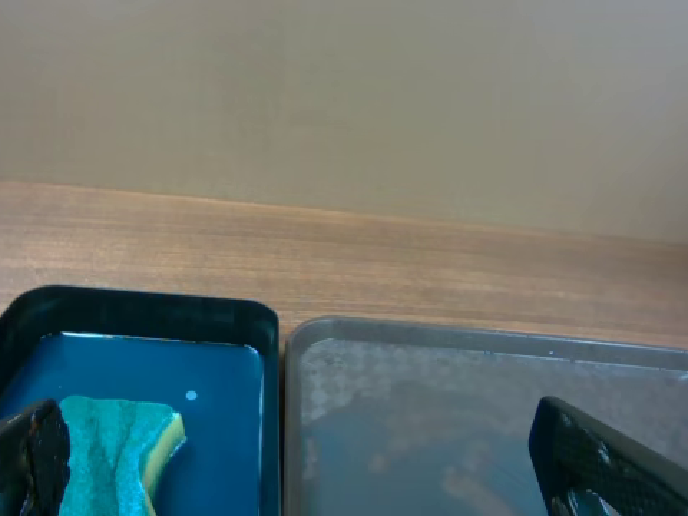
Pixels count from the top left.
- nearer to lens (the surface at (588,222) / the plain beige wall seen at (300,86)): the plain beige wall seen at (300,86)
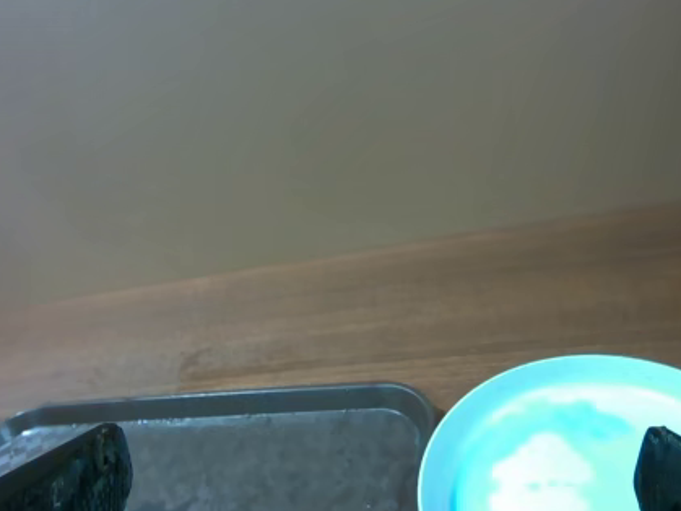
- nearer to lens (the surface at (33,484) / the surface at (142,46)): the surface at (33,484)
